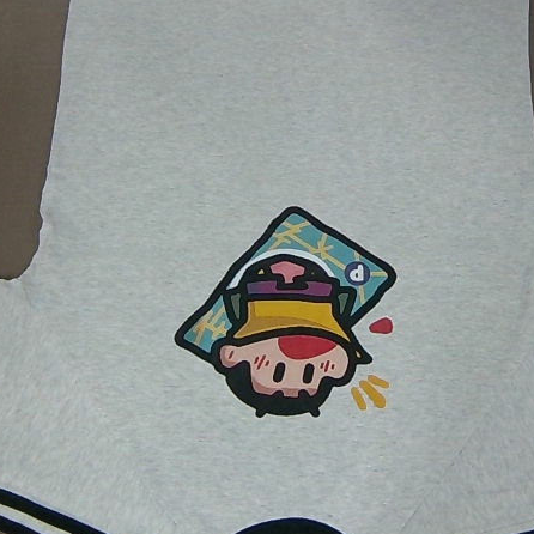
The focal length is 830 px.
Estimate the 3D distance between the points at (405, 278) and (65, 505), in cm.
37.9
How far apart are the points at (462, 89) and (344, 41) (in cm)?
14.9
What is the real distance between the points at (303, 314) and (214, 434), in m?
0.140
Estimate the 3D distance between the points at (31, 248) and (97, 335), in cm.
11.9
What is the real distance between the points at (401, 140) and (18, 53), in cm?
44.4
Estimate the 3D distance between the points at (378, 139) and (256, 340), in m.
0.257
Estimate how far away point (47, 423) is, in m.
0.770
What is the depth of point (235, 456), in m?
0.764
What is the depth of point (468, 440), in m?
0.778
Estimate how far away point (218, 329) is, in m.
0.815
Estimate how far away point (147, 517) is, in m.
0.740
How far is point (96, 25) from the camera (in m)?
0.956
